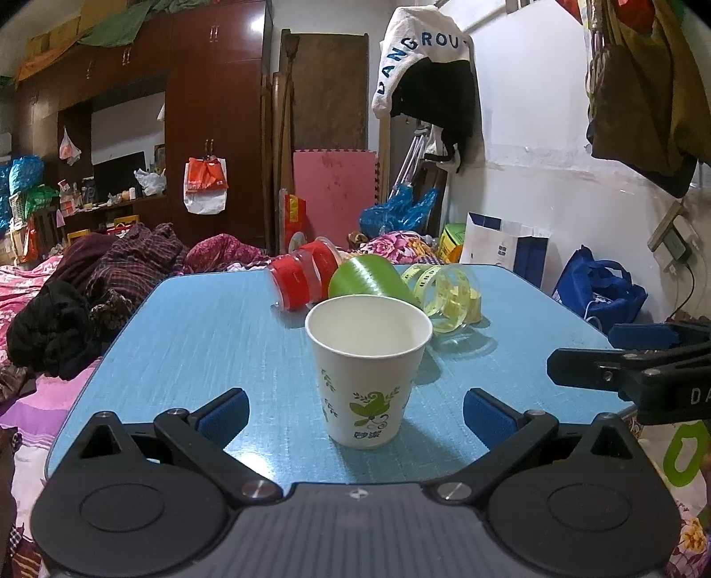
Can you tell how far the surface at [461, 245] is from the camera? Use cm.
approximately 115.3 cm
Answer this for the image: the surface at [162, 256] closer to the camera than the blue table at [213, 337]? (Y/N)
N
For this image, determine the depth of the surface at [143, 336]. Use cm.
approximately 30.1 cm
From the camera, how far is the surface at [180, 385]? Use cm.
approximately 24.3 cm
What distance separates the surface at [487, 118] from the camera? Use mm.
approximately 1136 mm
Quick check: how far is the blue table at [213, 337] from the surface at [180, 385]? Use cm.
approximately 7.7 cm
